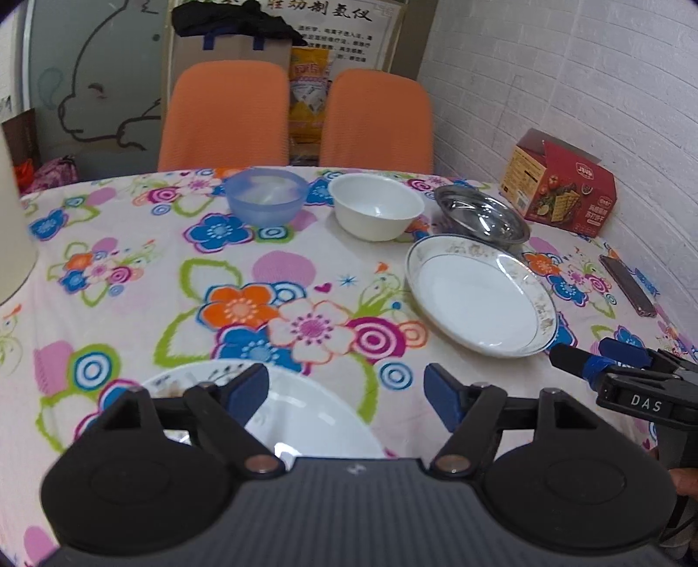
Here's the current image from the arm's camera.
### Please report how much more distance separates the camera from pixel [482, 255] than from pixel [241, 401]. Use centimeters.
It's 27.3 cm farther away.

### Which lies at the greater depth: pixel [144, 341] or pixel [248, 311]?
Pixel [248, 311] is more distant.

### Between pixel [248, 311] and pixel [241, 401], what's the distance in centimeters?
That's roughly 17.3 cm.

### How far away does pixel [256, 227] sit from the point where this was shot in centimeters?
It's 36.7 cm away.

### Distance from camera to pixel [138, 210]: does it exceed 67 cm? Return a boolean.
False

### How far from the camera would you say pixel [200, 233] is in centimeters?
Roughly 34.1 cm from the viewpoint.

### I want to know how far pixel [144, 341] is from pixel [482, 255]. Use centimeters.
Around 37.9 cm.

